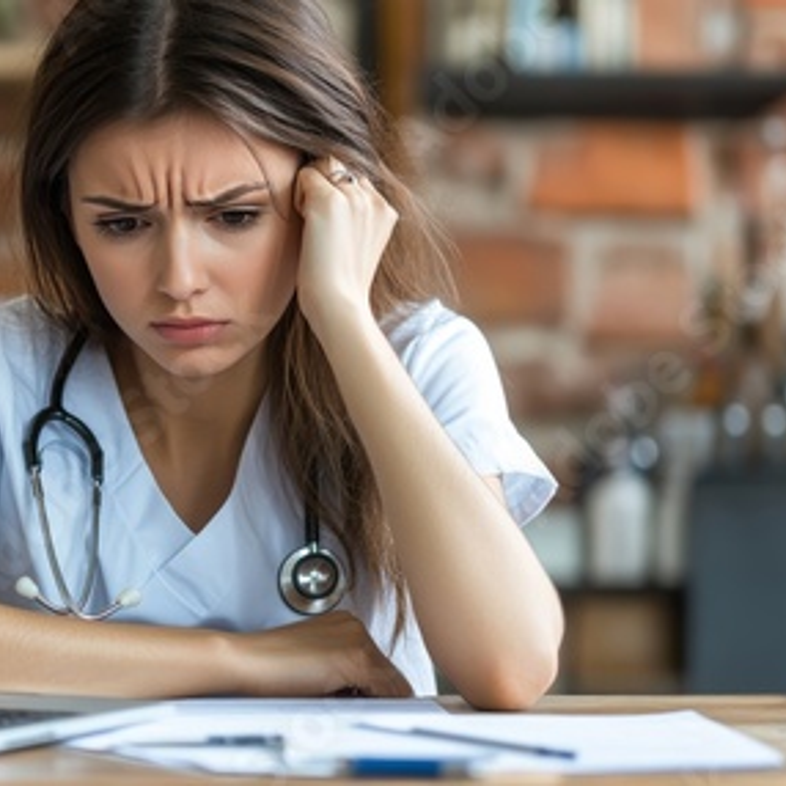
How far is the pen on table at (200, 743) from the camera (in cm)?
191.8
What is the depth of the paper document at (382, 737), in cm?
191.1
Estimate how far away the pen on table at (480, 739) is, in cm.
190.6
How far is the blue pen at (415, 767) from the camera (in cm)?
183.5
